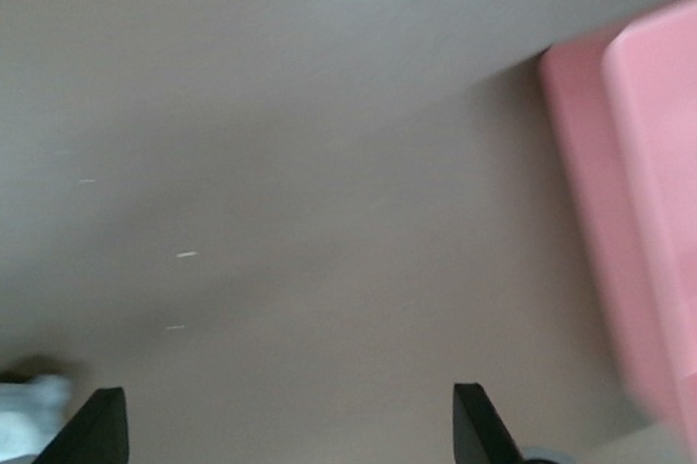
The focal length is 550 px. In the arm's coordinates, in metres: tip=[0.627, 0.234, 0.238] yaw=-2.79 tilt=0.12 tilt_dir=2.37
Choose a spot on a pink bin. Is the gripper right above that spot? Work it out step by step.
Pink bin: at (683, 220)
Where the gripper would land: (292, 204)
Error right in the image ≈ 0.302 m
Error up in the image ≈ -0.024 m
Image right, in the arm's axes = (cos(yaw), sin(yaw)) = (cos(-2.79), sin(-2.79)) = (-0.939, -0.344)
Image up, in the arm's axes = (-sin(yaw), cos(yaw)) = (0.344, -0.939)
Move = error right * image right + error up * image up = 0.302 * (-0.939, -0.344) + (-0.024) * (0.344, -0.939) = (-0.292, -0.081) m
Target = tip + move = (0.627, 0.234) + (-0.292, -0.081) = (0.335, 0.153) m
Distance to move = sqrt((-0.292)^2 + (-0.081)^2) = 0.303 m
Lined up (within 0.02 m)? 0.303 >= 0.02, so no
